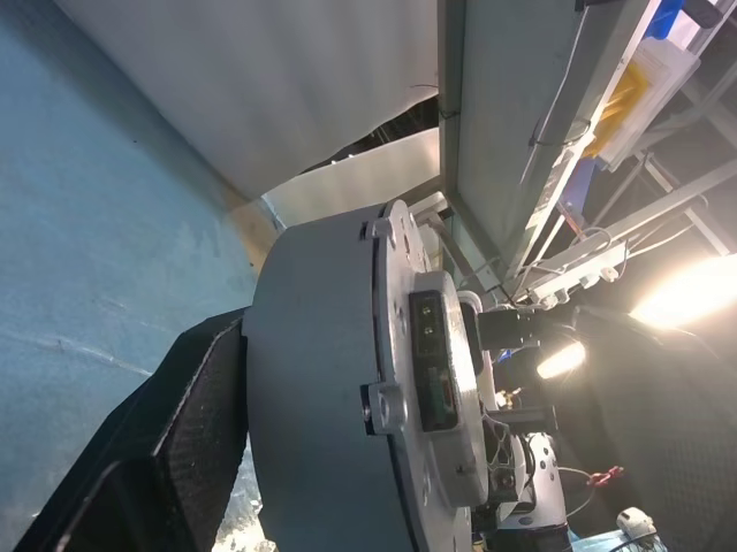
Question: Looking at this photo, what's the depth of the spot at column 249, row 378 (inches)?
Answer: approximately 3.3 inches

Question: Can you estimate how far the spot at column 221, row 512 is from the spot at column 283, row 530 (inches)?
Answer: approximately 0.6 inches

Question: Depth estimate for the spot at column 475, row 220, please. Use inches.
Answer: approximately 37.4 inches

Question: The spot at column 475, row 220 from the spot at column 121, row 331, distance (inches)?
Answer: approximately 31.3 inches

